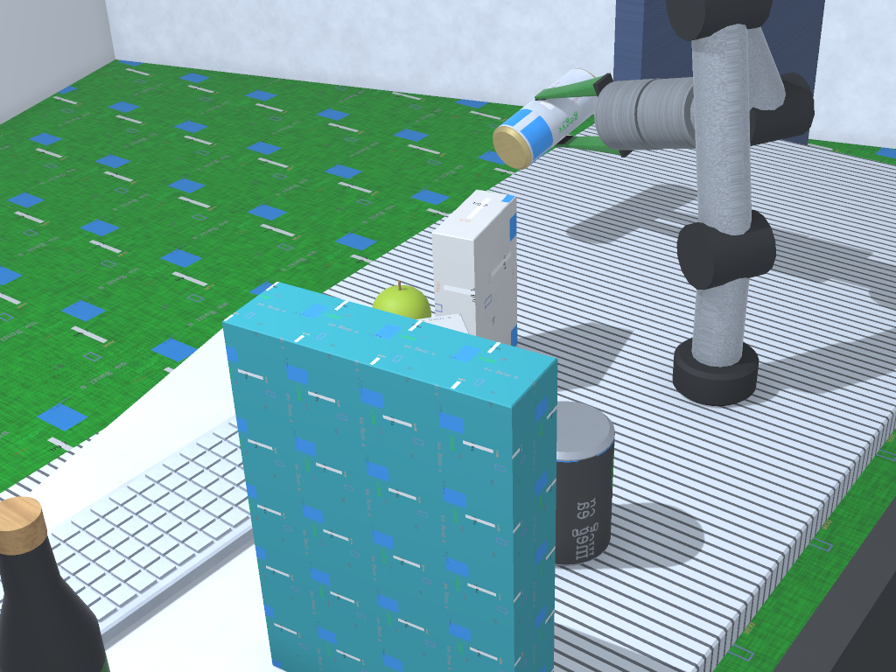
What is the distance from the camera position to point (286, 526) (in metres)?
0.829

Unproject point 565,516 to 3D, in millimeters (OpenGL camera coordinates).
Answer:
(89, -136, -965)

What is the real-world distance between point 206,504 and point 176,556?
6.5cm

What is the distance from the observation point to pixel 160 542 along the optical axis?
1009 millimetres

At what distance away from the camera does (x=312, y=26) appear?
421.5 centimetres

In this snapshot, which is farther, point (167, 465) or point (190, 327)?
point (190, 327)

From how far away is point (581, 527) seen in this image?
0.972m

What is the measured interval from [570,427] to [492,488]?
25.9 centimetres

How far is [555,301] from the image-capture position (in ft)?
4.412

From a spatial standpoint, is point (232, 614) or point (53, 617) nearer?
point (53, 617)

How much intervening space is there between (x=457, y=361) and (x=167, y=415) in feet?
1.786

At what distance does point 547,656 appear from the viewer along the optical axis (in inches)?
32.57

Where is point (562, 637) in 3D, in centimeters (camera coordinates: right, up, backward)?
(8.3, -21.9, -93.1)

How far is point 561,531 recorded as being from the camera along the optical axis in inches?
38.30

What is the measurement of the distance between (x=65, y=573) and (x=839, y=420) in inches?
26.51

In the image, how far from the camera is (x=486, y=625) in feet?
2.535

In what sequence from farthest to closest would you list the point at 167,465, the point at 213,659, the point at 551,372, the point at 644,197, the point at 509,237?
1. the point at 644,197
2. the point at 509,237
3. the point at 167,465
4. the point at 213,659
5. the point at 551,372
